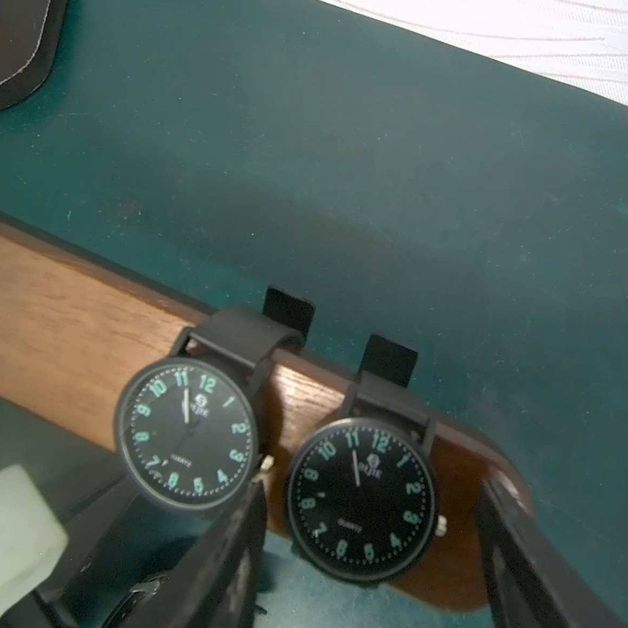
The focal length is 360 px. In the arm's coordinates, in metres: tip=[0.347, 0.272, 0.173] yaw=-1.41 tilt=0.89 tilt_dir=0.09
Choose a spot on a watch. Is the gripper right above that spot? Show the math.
Watch: at (363, 502)
Where the gripper would land: (368, 503)
Gap right in the picture: about -0.002 m
Gap up in the picture: about 0.000 m
Picture right, in the arm's axes = (cos(yaw), sin(yaw)) = (cos(-1.41), sin(-1.41)) = (0.160, -0.987)
Picture up, in the arm's axes = (-sin(yaw), cos(yaw)) = (0.987, 0.160)
Move = gap right * picture right + gap up * picture up = -0.002 * (0.160, -0.987) + 0.000 * (0.987, 0.160) = (0.000, 0.002) m
Target = tip + move = (0.347, 0.272) + (0.000, 0.002) = (0.347, 0.274) m
Length of the move = sqrt(0.000^2 + 0.002^2) = 0.002 m
Lined up (within 0.02 m)? 0.002 < 0.02, so yes
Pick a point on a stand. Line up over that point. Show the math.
Stand: at (7, 296)
Where the gripper would land: (368, 503)
Gap right in the picture: about -0.109 m
Gap up in the picture: about 0.051 m
Picture right, in the arm's axes = (cos(yaw), sin(yaw)) = (cos(-1.41), sin(-1.41)) = (0.160, -0.987)
Picture up, in the arm's axes = (-sin(yaw), cos(yaw)) = (0.987, 0.160)
Move = gap right * picture right + gap up * picture up = -0.109 * (0.160, -0.987) + 0.051 * (0.987, 0.160) = (0.033, 0.116) m
Target = tip + move = (0.347, 0.272) + (0.033, 0.116) = (0.380, 0.388) m
Length of the move = sqrt(0.033^2 + 0.116^2) = 0.121 m
Already lined up (within 0.02 m)? 0.121 >= 0.02, so no
